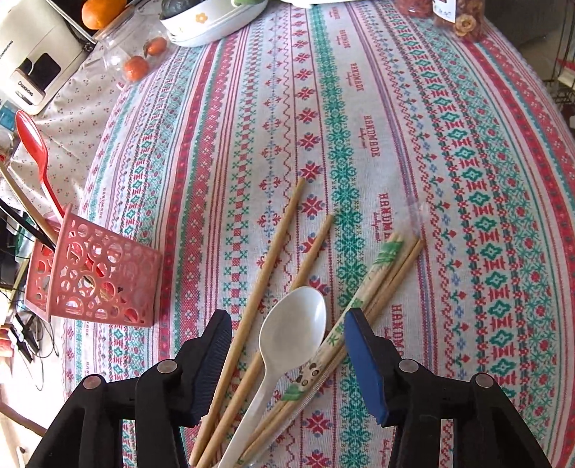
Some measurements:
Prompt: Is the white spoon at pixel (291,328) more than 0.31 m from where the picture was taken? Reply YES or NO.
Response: NO.

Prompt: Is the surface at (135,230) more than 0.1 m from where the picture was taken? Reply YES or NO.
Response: YES.

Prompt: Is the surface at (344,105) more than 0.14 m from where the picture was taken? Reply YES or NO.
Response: YES.

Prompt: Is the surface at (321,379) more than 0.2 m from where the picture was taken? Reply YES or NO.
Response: NO.

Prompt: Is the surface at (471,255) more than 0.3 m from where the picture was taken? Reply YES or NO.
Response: NO.

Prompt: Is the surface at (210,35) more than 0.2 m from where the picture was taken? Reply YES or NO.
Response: YES.

